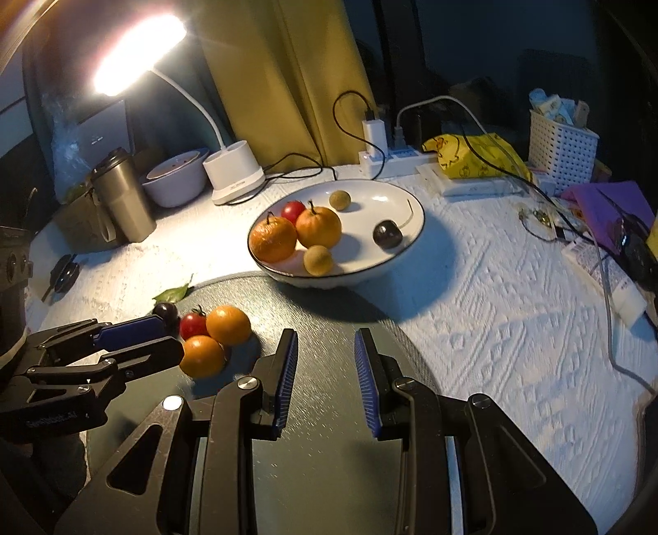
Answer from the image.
The estimated distance from the loose fruit located at (202, 356) to pixel (310, 323) is 8.5 centimeters.
The estimated distance from pixel (408, 66) to the bowl located at (415, 206) is 29.8 centimeters.
The estimated distance from pixel (325, 371) to pixel (388, 264) is 8.9 centimeters.
The estimated distance from pixel (209, 248) to pixel (378, 109) is 37.5 centimeters.
The camera depth at the bowl located at (415, 206) is 23.8 centimeters.
